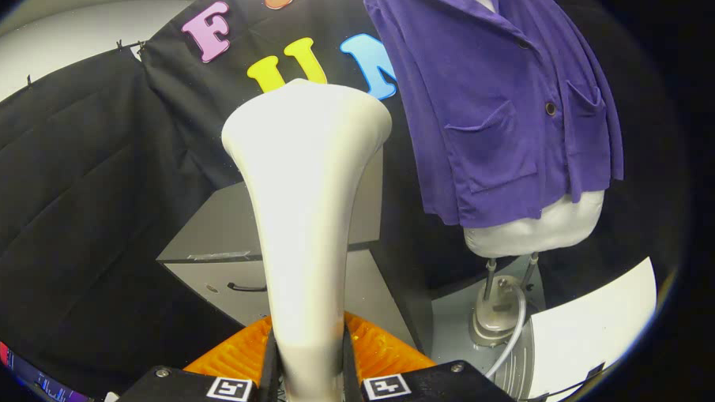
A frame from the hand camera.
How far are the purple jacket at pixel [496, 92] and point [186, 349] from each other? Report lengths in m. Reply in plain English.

I'd say 1.515 m.

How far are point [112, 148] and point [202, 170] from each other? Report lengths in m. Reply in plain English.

I'd say 0.457 m.

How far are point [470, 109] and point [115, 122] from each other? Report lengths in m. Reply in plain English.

I'd say 1.235 m.

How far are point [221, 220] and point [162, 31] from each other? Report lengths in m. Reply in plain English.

I'd say 1.190 m.

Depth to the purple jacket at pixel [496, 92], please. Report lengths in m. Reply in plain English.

Somewhere near 0.336 m.

